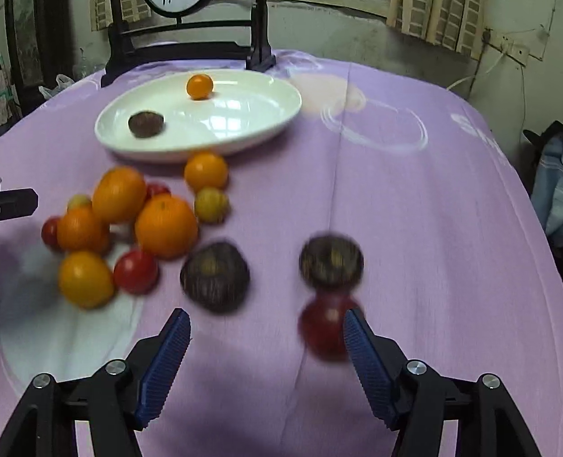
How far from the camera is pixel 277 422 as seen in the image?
0.122 metres

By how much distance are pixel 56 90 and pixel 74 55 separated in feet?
1.472

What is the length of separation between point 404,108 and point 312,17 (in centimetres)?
77.9

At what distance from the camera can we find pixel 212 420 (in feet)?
0.393

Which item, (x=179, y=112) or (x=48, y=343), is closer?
(x=48, y=343)

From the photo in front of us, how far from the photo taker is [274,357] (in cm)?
14.9

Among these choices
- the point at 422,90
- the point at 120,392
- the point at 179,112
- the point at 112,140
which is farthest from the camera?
the point at 422,90

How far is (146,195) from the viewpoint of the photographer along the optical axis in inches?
7.23

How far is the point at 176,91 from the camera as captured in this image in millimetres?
372

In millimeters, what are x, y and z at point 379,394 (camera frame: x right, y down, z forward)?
(31, 51, 71)

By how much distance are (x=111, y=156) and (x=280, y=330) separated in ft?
0.885

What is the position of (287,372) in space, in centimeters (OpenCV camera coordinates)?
(0.4, 8.2, 14.2)

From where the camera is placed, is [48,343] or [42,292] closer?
[48,343]

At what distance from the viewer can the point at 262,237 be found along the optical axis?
20.8 cm

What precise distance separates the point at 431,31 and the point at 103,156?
3.041 feet

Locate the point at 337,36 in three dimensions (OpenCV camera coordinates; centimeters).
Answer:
(22.5, -74.6, 87.2)

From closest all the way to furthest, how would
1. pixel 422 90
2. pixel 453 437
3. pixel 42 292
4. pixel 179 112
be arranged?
pixel 453 437 < pixel 42 292 < pixel 179 112 < pixel 422 90

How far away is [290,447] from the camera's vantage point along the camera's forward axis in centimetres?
11.2

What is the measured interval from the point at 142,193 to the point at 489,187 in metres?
0.365

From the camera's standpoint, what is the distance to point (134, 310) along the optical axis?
0.159 m

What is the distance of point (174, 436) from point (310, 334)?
0.096 metres

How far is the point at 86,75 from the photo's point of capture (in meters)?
1.107

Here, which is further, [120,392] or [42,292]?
[42,292]
